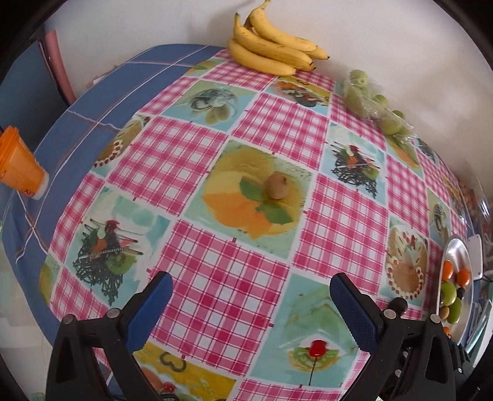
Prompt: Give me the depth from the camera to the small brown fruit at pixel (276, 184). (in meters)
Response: 0.192

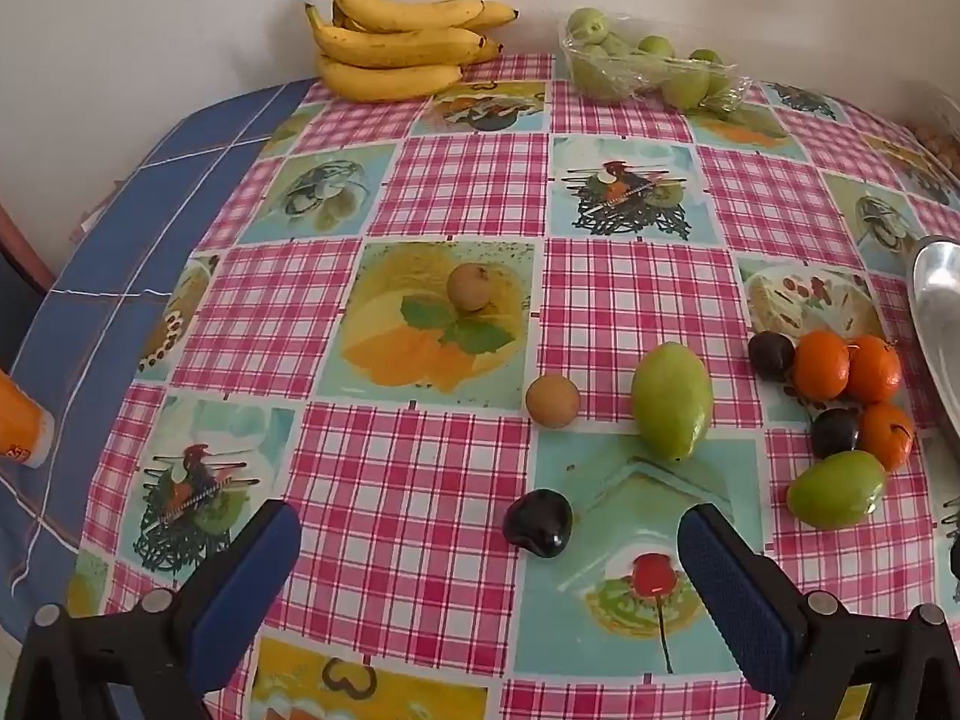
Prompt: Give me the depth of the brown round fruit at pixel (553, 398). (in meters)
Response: 0.201

